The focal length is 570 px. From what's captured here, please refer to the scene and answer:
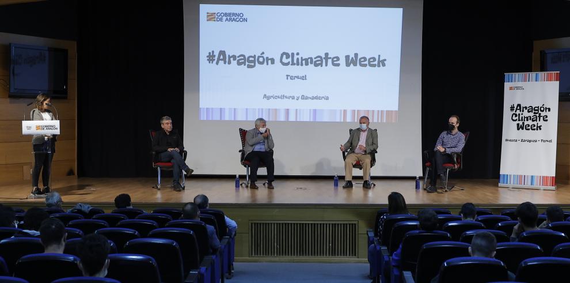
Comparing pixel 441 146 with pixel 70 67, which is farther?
pixel 70 67

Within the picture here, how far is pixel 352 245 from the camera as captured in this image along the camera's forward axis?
20.9 feet

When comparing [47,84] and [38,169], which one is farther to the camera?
[47,84]

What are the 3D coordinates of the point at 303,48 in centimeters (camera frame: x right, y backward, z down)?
(31, -932, -152)

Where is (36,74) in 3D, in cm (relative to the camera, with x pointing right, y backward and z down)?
(-394, -898, -107)

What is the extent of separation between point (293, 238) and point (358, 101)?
3589 mm

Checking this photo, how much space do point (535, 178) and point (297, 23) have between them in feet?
14.4

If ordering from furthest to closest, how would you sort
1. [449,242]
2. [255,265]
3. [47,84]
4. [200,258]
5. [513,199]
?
1. [47,84]
2. [513,199]
3. [255,265]
4. [200,258]
5. [449,242]

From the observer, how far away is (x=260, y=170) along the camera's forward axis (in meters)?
9.57

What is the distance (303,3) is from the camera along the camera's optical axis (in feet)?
30.8

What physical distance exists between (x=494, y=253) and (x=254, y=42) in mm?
6905

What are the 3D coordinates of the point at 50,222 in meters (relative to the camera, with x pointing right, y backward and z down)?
(-1.23, -2.98, 0.42)

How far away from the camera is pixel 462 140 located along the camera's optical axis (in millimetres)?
8016

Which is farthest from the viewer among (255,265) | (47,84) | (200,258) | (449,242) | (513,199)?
(47,84)

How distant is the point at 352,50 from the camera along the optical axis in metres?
9.32

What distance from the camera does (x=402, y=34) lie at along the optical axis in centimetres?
944

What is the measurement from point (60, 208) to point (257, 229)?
7.12ft

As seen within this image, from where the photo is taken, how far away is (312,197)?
7.08 meters

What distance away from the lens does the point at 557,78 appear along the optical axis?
8.14m

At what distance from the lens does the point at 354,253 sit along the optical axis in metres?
6.33

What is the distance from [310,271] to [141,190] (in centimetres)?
330

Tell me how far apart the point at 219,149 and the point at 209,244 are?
18.0 ft
